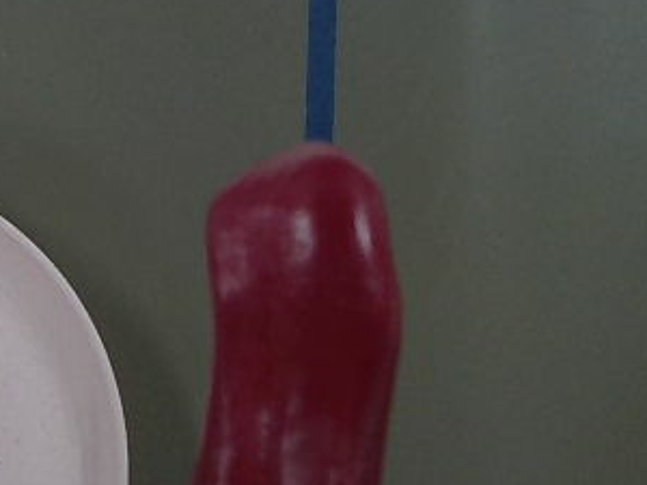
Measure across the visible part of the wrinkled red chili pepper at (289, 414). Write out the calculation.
True span: about 2.6 cm
Edge pixels: (210, 408), (386, 422)
Span in the image = sqrt((386 - 210)^2 + (422 - 408)^2) = 177 px
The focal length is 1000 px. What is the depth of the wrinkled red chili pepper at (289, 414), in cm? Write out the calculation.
Depth = focal length * true span / span in the image = 1000 * 2.6 / 177 = 14.7 cm
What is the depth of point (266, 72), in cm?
36.5
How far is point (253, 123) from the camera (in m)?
0.362
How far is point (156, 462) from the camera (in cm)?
34.6
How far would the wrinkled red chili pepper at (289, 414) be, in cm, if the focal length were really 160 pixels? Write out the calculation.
Depth = focal length * true span / span in the image = 160 * 2.6 / 177 = 2.4 cm
